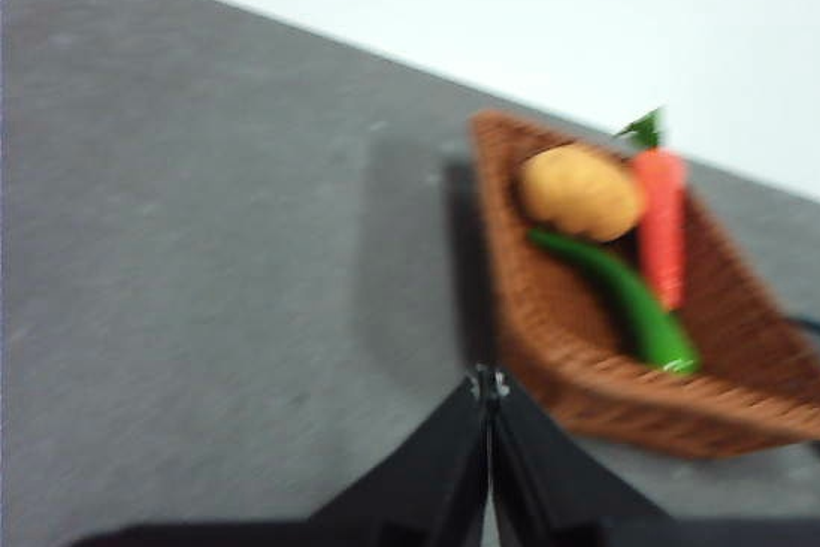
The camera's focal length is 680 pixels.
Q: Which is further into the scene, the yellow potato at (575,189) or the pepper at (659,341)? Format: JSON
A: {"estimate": "yellow potato"}
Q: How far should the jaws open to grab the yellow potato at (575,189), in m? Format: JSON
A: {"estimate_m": 0.065}
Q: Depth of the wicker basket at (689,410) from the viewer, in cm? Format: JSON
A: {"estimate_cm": 30.4}
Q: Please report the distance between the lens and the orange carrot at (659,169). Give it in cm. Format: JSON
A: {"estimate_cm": 51.7}
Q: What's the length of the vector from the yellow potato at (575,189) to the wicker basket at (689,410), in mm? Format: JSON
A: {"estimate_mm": 209}
